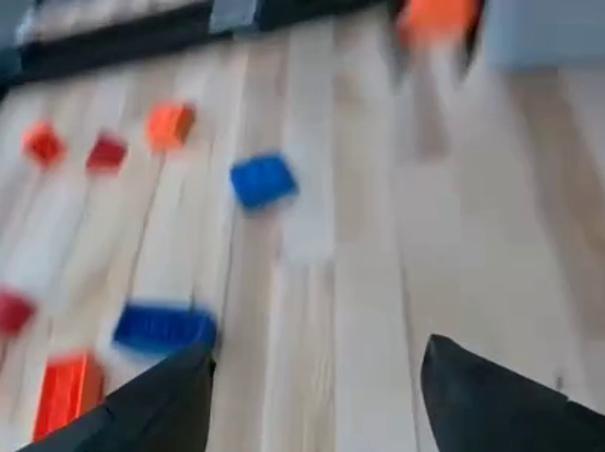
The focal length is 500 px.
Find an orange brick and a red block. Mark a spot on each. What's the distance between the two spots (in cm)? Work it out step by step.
Orange brick: at (171, 114), depth ≈ 45.4 cm
Red block: at (9, 309), depth ≈ 37.8 cm
Gap across the image ≈ 20.6 cm
Depth gap = 45.4 − 37.8 = 7.6 cm
Straight-line distance = √(gap across the image² + depth gap²) = √(20.6² + 7.6²) = 22.0 cm
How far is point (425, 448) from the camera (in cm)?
26.1
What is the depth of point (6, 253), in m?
0.44
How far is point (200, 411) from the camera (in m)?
0.09
